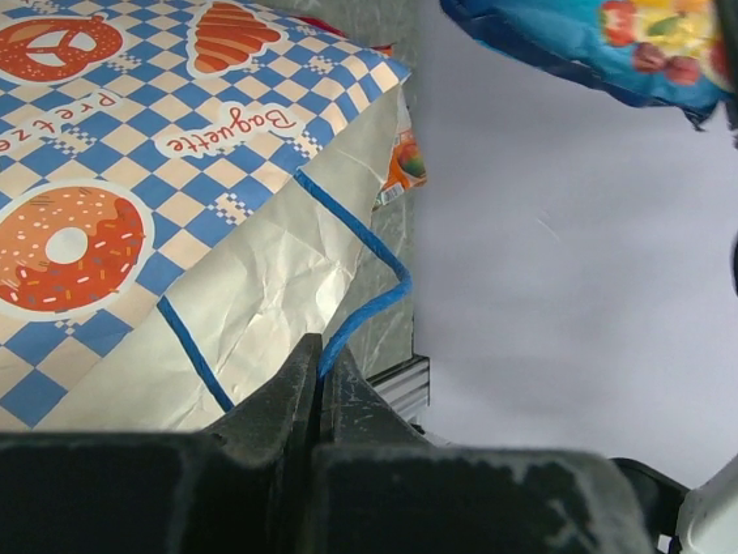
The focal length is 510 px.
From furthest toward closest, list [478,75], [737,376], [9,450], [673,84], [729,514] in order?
1. [478,75]
2. [737,376]
3. [729,514]
4. [673,84]
5. [9,450]

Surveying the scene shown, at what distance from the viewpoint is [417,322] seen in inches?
36.92

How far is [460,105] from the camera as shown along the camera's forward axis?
32.81 inches

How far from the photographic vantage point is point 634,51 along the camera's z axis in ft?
1.049

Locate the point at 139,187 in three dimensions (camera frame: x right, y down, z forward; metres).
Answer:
(-0.089, -0.034, 0.193)

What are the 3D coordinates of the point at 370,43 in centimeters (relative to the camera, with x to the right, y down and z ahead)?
(0.1, -32.5, 71.6)

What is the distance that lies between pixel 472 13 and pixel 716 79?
0.514ft

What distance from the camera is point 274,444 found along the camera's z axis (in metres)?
0.073

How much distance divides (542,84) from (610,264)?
0.919 ft

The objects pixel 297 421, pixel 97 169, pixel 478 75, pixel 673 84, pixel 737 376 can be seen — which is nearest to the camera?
pixel 297 421

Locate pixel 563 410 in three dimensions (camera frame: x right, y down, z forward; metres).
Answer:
(0.310, 0.214, 0.823)

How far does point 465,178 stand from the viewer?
846 millimetres

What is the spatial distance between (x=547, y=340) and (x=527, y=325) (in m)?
0.039

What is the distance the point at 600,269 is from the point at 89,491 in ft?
2.643

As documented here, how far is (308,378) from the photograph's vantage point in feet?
0.351

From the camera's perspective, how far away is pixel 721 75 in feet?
1.015

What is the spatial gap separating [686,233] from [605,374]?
0.763 ft

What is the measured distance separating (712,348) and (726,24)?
1.735 feet

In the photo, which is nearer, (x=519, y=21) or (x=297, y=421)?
(x=297, y=421)

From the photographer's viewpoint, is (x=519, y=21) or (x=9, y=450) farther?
(x=519, y=21)

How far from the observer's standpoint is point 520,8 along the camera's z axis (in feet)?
1.106

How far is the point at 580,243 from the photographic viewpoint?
76.3 cm

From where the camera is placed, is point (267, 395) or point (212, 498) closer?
point (212, 498)
